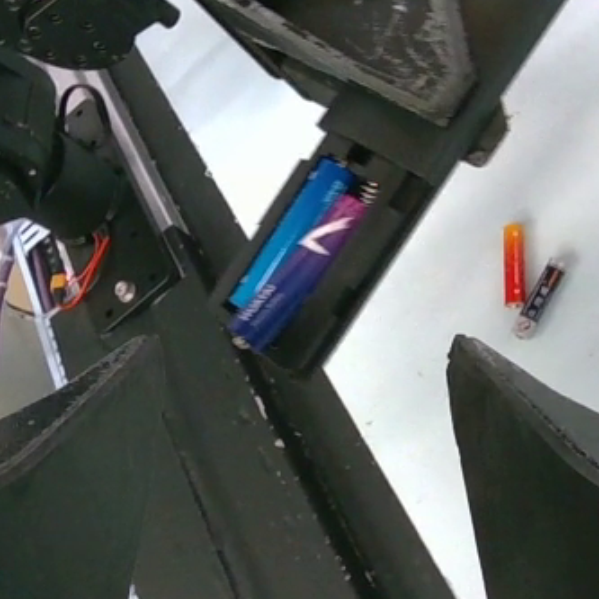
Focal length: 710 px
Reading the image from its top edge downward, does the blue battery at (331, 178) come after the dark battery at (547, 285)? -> No
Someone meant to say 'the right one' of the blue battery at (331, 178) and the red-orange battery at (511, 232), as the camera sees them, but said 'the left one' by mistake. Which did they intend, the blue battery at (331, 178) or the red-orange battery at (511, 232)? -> The red-orange battery
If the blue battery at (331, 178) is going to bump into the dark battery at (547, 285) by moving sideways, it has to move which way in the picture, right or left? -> Right
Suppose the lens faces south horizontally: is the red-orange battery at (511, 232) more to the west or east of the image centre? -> West
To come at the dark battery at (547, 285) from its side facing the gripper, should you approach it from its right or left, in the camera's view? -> Left
